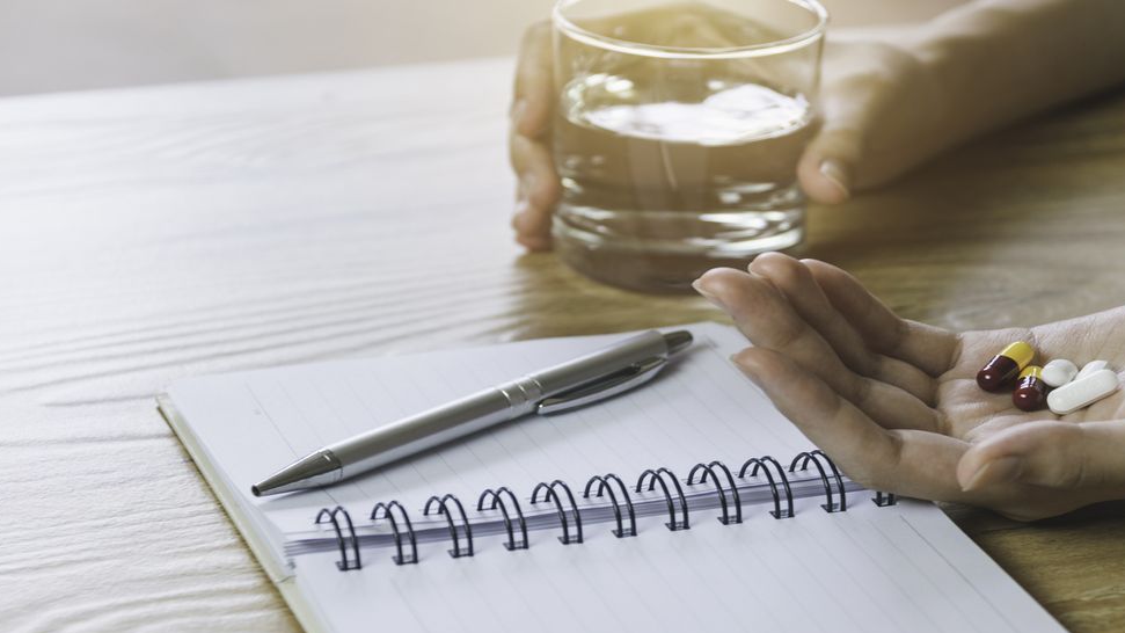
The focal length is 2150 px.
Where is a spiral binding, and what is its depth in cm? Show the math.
Position in the image: (596, 504)
Edges: (287, 546), (892, 496)
Size in the image = √((892 - 287)² + (546 - 496)²) = 607 px
Physical size ≈ 10.5 cm
Depth = focal length · physical size / size in the image = 2150 · 10.5 / 607 = 37.2 cm
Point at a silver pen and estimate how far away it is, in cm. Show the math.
Position in the image: (489, 410)
Edges: (251, 490), (689, 340)
Size in the image = √((689 - 251)² + (490 - 340)²) = 463 px
Physical size ≈ 8.5 cm
Depth = focal length · physical size / size in the image = 2150 · 8.5 / 463 = 39.5 cm
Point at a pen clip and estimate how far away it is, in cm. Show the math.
Position in the image: (603, 387)
Edges: (537, 413), (665, 364)
Size in the image = √((665 - 537)² + (413 - 364)²) = 137 px
Physical size ≈ 2.6 cm
Depth = focal length · physical size / size in the image = 2150 · 2.6 / 137 = 40.8 cm
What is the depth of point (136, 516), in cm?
37.6
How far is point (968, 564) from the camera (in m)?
0.36
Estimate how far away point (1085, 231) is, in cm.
49.9
